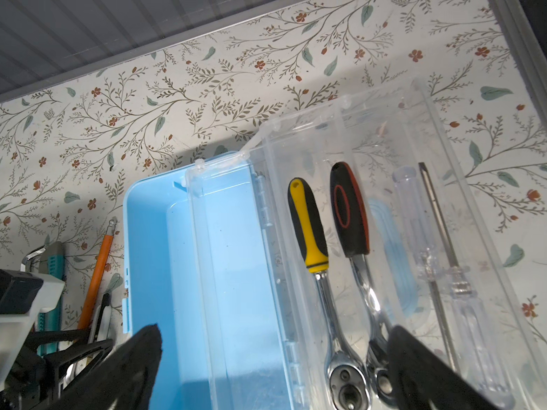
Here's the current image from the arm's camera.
In order to align with the red-and-black-handled ratchet near (348, 211), should the arm translate left or right?
Options: left | right
right
How much approach distance remains between the fingertips and the red-and-black-handled ratchet near (348, 211)?
Options: 8.2 cm | 4.0 cm | 33.7 cm | 16.6 cm
8.2 cm
Relative to the TCP, is the yellow-handled ratchet near (308, 226) off to the right?
Options: Yes | No
Yes
What's the camera's distance to the yellow-handled ratchet near (308, 226)?
Options: 29.0 cm | 9.7 cm | 16.8 cm | 5.6 cm
16.8 cm
